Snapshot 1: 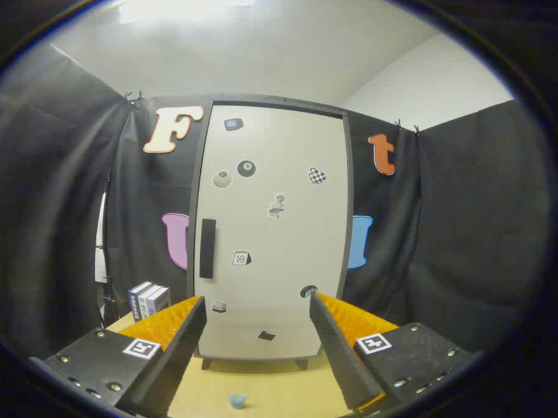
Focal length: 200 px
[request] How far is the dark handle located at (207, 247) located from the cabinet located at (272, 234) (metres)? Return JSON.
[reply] {"result_m": 0.141}
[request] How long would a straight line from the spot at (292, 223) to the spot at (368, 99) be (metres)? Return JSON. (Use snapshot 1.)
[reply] {"result_m": 2.106}
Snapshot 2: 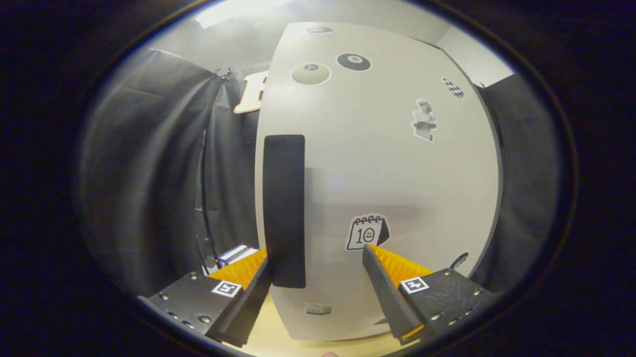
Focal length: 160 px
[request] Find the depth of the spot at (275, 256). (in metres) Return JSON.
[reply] {"result_m": 0.110}
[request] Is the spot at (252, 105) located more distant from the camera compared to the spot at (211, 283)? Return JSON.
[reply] {"result": true}
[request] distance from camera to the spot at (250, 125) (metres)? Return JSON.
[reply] {"result_m": 0.642}
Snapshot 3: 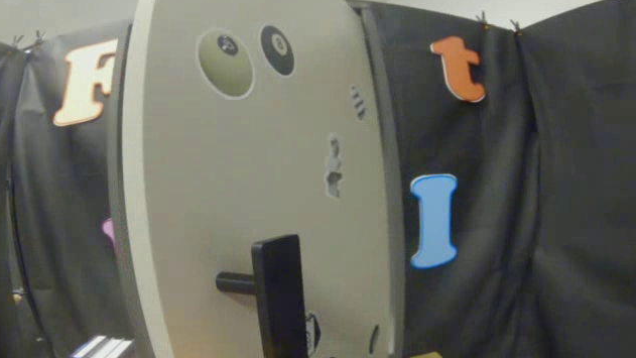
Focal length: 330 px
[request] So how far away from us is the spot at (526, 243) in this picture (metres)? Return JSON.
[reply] {"result_m": 0.946}
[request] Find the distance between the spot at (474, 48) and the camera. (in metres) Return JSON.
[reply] {"result_m": 0.975}
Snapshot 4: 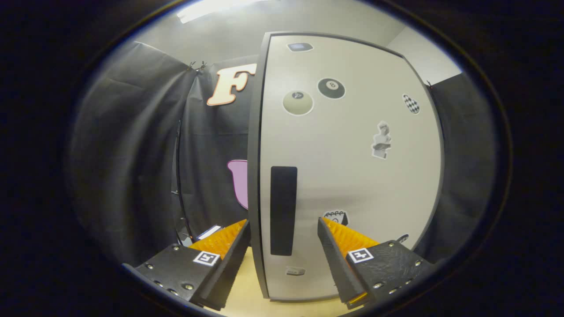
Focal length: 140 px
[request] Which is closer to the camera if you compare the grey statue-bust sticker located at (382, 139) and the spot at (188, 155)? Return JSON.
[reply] {"result": "grey statue-bust sticker located at (382, 139)"}
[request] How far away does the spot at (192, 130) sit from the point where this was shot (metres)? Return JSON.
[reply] {"result_m": 0.672}
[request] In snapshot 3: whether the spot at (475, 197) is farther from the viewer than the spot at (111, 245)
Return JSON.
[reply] {"result": true}
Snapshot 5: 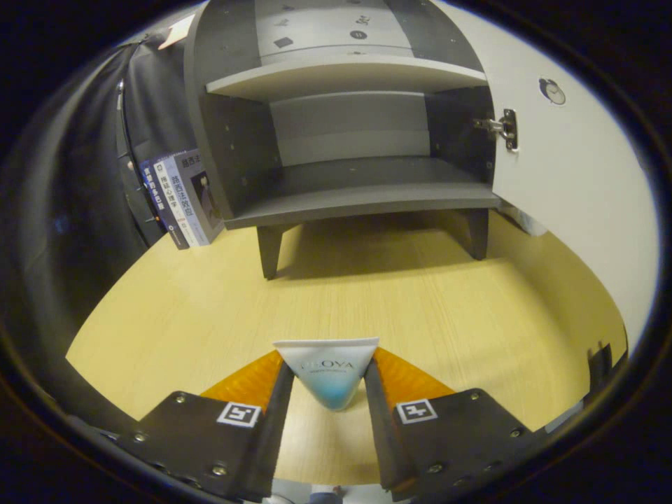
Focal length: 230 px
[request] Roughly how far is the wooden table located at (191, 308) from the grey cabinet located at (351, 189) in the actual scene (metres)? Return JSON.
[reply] {"result_m": 0.307}
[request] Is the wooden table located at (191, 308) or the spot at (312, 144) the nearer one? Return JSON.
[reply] {"result": "wooden table located at (191, 308)"}
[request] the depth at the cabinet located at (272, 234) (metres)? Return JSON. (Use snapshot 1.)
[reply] {"result_m": 0.425}
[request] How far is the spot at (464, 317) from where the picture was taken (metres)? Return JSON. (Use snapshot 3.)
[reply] {"result_m": 0.928}
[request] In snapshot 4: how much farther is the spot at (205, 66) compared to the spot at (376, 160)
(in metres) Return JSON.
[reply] {"result_m": 0.513}
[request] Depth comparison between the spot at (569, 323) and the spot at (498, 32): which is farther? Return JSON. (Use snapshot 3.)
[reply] {"result": "spot at (498, 32)"}
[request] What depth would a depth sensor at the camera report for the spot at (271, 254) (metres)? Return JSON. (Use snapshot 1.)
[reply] {"result_m": 0.421}
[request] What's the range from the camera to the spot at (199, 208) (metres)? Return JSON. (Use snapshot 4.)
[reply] {"result_m": 0.664}
